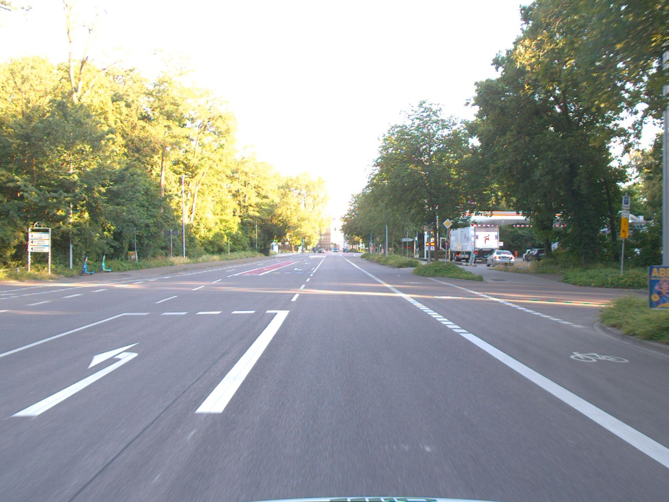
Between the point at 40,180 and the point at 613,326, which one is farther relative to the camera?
the point at 40,180

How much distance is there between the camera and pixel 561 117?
45.0 m

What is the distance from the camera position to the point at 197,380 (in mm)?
7855

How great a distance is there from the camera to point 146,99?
74.4 meters

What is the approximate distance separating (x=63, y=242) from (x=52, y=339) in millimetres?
30941

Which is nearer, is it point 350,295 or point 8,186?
point 350,295

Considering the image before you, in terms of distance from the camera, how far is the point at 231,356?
9.56 metres

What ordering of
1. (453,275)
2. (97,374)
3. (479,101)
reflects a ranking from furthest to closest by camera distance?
1. (479,101)
2. (453,275)
3. (97,374)

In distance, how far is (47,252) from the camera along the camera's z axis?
38.7 m

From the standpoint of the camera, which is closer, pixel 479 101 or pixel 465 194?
pixel 479 101

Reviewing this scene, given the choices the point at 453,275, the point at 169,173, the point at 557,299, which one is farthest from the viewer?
the point at 169,173

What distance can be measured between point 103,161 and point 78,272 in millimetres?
6548

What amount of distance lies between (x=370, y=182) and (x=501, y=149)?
8139 mm

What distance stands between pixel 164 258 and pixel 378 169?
27206 millimetres

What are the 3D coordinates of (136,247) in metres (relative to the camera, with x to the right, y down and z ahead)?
(-16.52, -0.24, 56.83)

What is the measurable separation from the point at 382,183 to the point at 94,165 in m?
17.5

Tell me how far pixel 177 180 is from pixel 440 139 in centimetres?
4163

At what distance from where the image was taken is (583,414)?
6.45 meters

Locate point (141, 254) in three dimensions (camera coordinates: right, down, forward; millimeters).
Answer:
(-16186, 238, 57116)

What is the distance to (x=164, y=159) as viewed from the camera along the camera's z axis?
66689 mm

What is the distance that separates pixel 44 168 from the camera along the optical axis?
36.2 metres

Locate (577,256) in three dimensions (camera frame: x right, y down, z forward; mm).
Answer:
(15853, 361, 43693)

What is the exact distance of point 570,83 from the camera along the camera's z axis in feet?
33.6
